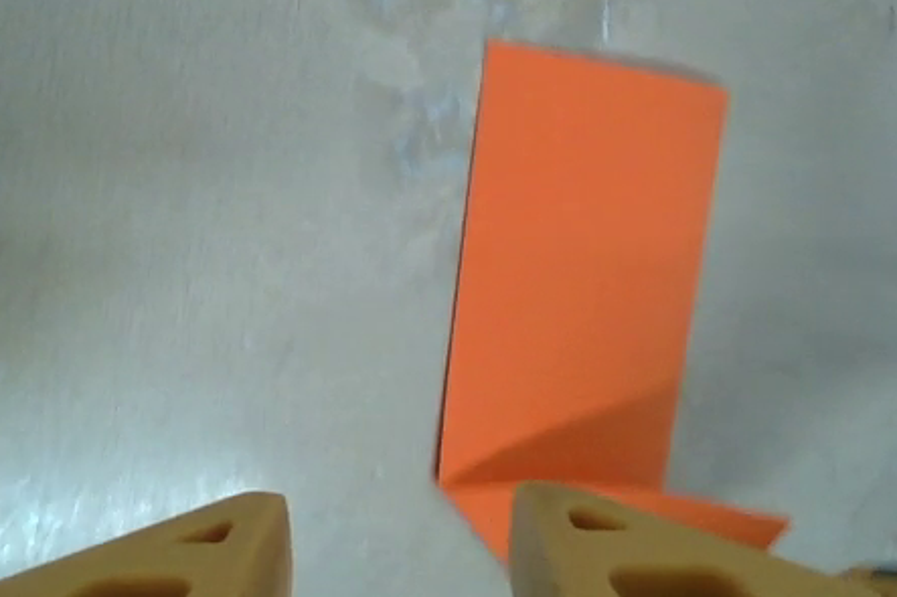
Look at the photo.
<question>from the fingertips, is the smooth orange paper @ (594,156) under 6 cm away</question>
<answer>Nope.</answer>
